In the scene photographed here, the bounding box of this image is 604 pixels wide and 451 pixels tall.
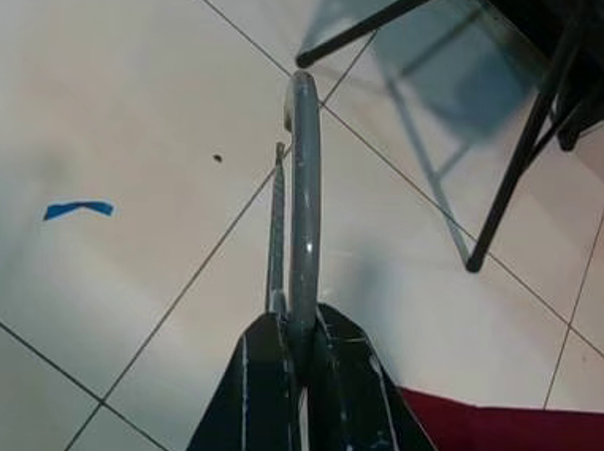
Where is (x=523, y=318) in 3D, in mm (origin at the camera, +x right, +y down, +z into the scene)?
(355, 151, 1068)

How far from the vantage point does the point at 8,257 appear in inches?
28.14

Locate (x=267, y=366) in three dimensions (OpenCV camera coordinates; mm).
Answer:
(-5, 18, 84)

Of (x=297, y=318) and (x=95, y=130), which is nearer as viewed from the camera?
(x=297, y=318)

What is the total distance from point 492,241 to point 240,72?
1.629ft

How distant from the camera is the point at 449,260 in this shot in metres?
1.034

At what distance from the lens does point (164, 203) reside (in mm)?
832

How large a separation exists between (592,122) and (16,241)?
0.997 metres

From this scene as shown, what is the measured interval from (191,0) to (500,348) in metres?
0.707

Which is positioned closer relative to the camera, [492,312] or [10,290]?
[10,290]

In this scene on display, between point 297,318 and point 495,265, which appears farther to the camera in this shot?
point 495,265

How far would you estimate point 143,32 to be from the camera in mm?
901

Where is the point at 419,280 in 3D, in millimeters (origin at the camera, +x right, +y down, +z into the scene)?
(175, 84, 992)

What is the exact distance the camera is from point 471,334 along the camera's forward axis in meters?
1.004

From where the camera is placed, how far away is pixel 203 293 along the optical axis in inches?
32.17

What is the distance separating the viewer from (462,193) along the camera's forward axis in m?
1.099

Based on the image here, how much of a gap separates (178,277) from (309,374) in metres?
0.737

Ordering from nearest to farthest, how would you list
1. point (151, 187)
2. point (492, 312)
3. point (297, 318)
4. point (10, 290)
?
point (297, 318) < point (10, 290) < point (151, 187) < point (492, 312)

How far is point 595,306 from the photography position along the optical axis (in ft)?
3.821

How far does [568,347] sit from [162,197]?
2.346 feet

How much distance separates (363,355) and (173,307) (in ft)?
2.399

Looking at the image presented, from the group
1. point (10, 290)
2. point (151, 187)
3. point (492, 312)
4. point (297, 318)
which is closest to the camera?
point (297, 318)

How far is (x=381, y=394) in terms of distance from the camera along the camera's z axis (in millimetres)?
78
